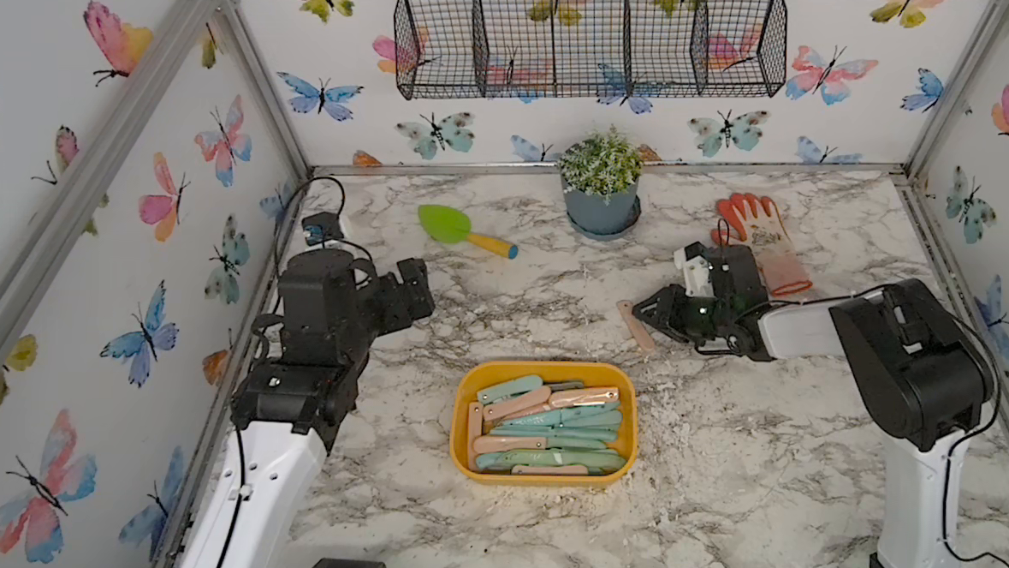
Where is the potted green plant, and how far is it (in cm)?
(601, 171), 101.0 cm
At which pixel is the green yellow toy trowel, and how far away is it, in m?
(448, 224), 1.161 m
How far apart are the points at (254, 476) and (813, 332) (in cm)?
53.4
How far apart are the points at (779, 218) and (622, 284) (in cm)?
30.8
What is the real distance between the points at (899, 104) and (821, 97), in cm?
14.7
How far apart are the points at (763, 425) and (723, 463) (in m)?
0.09
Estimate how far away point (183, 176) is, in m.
0.94
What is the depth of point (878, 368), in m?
0.55
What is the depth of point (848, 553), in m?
0.81
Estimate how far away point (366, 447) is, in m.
0.90
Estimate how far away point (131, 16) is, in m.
0.81
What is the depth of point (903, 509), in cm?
61.7
